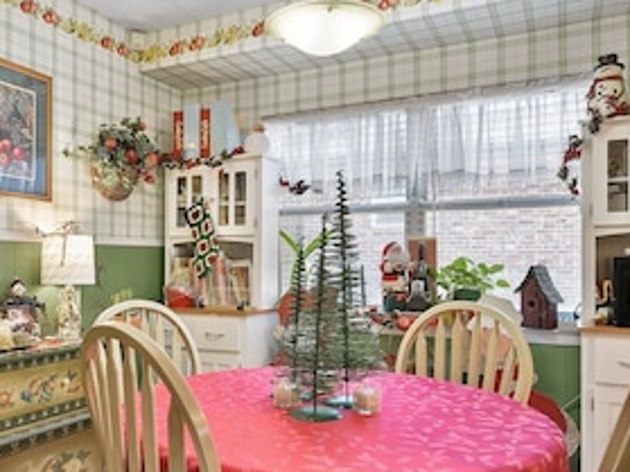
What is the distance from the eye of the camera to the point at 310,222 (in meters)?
3.82

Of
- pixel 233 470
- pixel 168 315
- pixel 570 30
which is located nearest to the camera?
pixel 233 470

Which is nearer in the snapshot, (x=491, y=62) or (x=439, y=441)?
(x=439, y=441)

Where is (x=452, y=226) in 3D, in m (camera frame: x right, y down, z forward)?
(0.73, -0.04, 3.49)

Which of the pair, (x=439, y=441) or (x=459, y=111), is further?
(x=459, y=111)

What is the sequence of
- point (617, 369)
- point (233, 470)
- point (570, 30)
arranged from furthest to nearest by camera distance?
point (570, 30)
point (617, 369)
point (233, 470)

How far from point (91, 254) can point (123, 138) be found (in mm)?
819

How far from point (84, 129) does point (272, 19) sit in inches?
63.3

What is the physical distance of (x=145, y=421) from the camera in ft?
3.65

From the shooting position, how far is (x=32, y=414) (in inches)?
91.7

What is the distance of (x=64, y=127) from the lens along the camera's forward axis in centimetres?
310

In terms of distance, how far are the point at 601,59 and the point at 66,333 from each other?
2.82 metres

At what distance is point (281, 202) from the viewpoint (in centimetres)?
378

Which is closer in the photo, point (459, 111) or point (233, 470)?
point (233, 470)

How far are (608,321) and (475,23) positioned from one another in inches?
60.5

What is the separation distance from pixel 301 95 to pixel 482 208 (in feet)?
4.16

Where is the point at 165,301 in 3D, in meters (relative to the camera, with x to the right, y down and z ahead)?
(-0.96, 0.42, 3.75)

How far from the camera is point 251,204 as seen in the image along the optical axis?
3539 millimetres

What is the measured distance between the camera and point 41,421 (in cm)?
235

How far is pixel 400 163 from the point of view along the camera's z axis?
11.8ft

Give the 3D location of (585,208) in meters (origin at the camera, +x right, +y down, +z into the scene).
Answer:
(1.22, -0.12, 3.03)

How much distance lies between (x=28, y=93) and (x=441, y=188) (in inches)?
87.8

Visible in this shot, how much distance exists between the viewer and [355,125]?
3.71 meters
